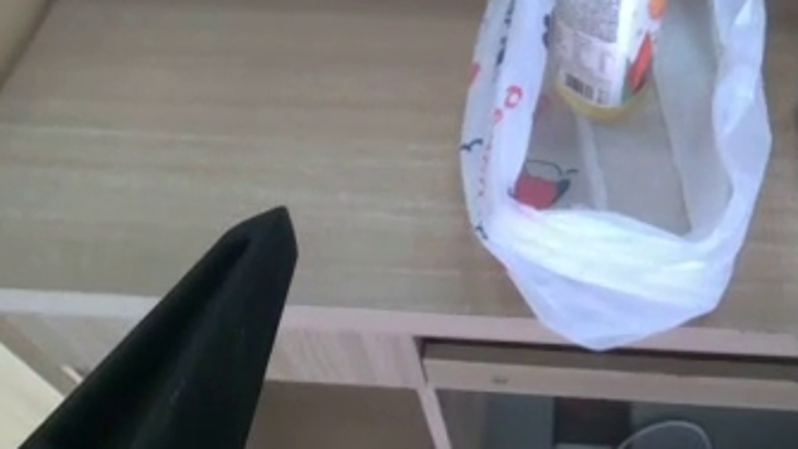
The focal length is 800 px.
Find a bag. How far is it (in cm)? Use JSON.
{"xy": [584, 261], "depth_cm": 39.7}
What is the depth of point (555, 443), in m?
1.123
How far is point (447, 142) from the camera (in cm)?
53.2
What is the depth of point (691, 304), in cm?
41.9
